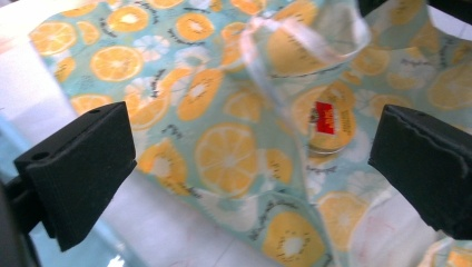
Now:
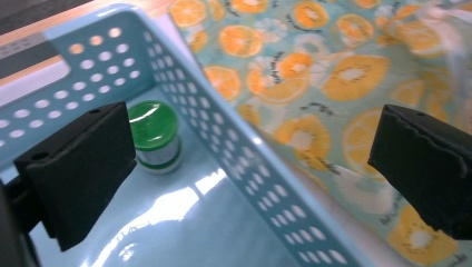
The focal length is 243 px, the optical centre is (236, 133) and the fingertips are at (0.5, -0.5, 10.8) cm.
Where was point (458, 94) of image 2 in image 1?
[273, 102]
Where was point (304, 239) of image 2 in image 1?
out of view
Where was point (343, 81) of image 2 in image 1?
[190, 99]
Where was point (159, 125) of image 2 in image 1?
out of view
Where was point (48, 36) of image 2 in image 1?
out of view
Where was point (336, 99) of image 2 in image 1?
[184, 119]
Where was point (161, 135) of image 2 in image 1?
out of view
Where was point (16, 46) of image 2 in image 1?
out of view
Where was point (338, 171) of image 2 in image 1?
[200, 195]
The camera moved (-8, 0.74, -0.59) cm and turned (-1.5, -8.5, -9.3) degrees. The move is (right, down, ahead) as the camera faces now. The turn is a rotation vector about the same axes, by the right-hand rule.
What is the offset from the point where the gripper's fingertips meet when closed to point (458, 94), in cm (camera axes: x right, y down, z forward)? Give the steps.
In image 1: (273, 102)
Lens distortion: small
With the camera's turn undone = (273, 102) rotated by (1.5, 8.5, 9.3) degrees = (316, 104)
Shift in x = 316 − 458 = -142 px
Pixels from centre = 316 − 236 = 80 px
Depth = (focal length × move right − pixels from centre × move ahead) ÷ shift = (243 × (-8) − 80 × (-0.59)) ÷ (-142) = (-1944 − (-47.2)) ÷ (-142) = -1896.8 ÷ (-142) = 13.4 cm
Right of the camera ≈ 12.4 cm
Down from the camera ≈ -2.2 cm
From the fingertips = (right, down, depth) − fingertips = (12.4, -2.2, 13.4) − (0.5, -0.5, 10.8) = (11.9, -1.7, 2.6) cm
Between the fingers? no
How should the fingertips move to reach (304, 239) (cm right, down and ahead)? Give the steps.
In image 1: out of view, so can't triangulate
Depth by eye ≈ 15.0 cm
Right of the camera = (x − centre x) × depth ÷ focal length = (304 − 236) × 15.0 ÷ 243 = 4.2 cm
Down from the camera = (y − centre y) × depth ÷ focal length = (239 − 133) × 15.0 ÷ 243 = 6.5 cm
From the fingertips = (right, down, depth) − fingertips = (4.2, 6.5, 15.0) − (0.5, -0.5, 10.8) = (3.7, 7.0, 4.2) cm
Between the fingers? no
